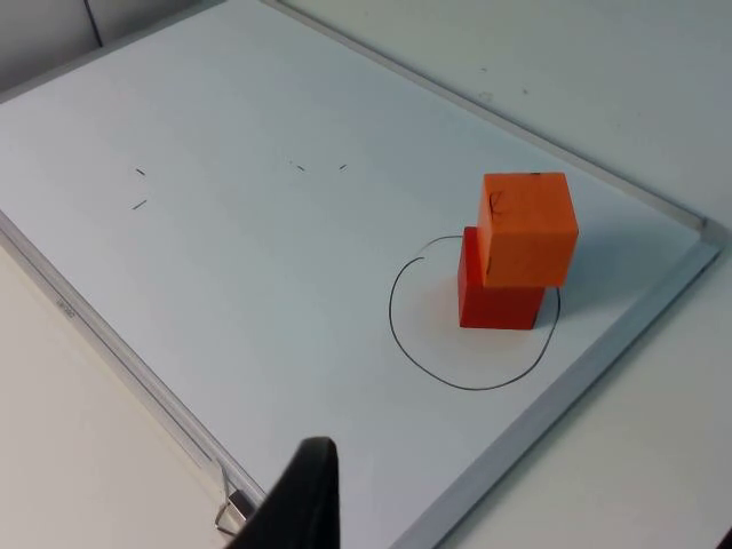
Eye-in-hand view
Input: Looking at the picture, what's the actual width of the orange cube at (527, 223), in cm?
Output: 6.1
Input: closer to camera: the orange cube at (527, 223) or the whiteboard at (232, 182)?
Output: orange cube
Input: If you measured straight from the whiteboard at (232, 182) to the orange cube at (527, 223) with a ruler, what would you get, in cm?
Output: 28.3
